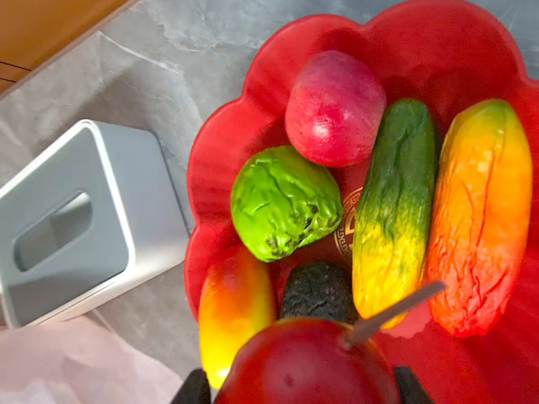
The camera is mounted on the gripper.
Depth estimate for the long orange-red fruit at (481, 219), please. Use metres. Its depth is about 0.168 metres.
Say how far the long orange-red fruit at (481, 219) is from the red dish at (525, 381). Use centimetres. Around 8.3 centimetres.
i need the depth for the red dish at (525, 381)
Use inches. I'd estimate 7.0 inches.
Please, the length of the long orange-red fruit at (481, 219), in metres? around 0.117 metres
